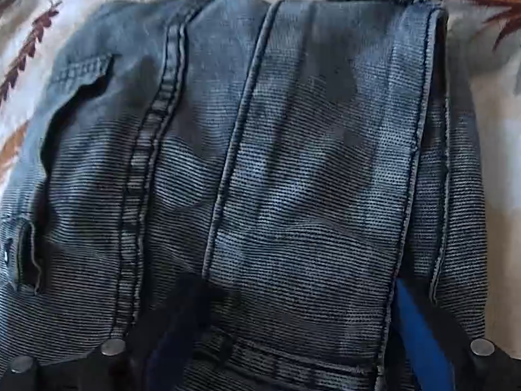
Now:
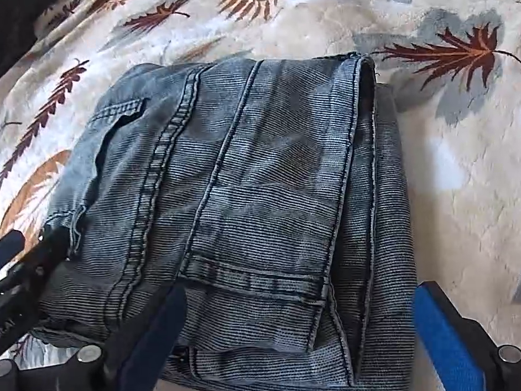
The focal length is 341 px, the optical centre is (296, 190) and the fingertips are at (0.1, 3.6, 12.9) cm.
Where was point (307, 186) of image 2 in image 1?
[355, 219]
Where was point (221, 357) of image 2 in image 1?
out of view
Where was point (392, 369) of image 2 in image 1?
out of view
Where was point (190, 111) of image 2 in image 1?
[178, 89]
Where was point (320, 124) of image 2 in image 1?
[371, 112]
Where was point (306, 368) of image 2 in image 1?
out of view
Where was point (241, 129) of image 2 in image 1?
[252, 129]
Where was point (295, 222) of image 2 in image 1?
[338, 285]
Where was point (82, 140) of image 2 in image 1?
[37, 112]
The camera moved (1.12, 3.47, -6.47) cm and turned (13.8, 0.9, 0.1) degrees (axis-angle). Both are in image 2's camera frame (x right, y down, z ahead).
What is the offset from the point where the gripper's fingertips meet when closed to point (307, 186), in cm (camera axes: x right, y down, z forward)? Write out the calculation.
Match in image 1: (355, 219)
Lens distortion: small
With the camera's turn undone = (355, 219) rotated by (-13.8, -0.9, -0.1) degrees = (352, 305)
Disparity in y = 305 - 186 = 119 px
Pixels from centre = 305 - 190 = 115 px
Depth = (focal length * move down - pixels from centre * move ahead) / disparity = (341 * 3.47 - 115 * (-6.47)) / 119 = (1183.27 - (-744.05)) / 119 = 1927.32 / 119 = 16.2 cm
Right of the camera = (x - centre x) * depth / focal length = (307 - 296) * 16.2 / 341 = 0.5 cm
Down from the camera = (y - centre y) * depth / focal length = (186 - 190) * 16.2 / 341 = -0.2 cm
From the fingertips = (right, down, depth) - fingertips = (0.5, -0.2, 16.2) - (0.1, 3.6, 12.9) = (0.4, -3.8, 3.3) cm
Between the fingers? no
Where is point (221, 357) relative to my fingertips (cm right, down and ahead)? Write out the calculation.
Match in image 1: out of view, so can't triangulate
Depth ≈ 13.2 cm
Right of the camera ≈ -3.2 cm
Down from the camera ≈ 7.2 cm
From the fingertips = (right, down, depth) - fingertips = (-3.2, 7.2, 13.2) - (0.1, 3.6, 12.9) = (-3.3, 3.6, 0.3) cm
Between the fingers? no
